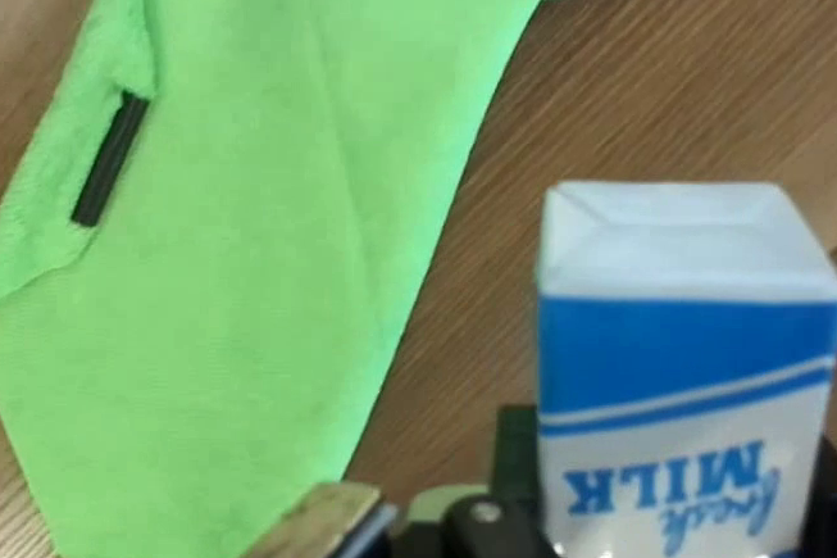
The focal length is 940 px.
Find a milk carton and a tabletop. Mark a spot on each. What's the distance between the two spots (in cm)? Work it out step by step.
Milk carton: at (683, 411), depth: about 12.7 cm
Tabletop: at (740, 66), depth: about 33.2 cm
Gap in the image plane: about 12.6 cm
Depth gap = 33.2 - 12.7 = 20.5 cm
Total distance = sqrt(gap in the image plane^2 + depth gap^2) = sqrt(12.6^2 + 20.5^2) = 24.1 cm
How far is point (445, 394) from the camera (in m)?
0.379
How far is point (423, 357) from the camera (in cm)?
37.0
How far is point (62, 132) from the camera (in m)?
0.308
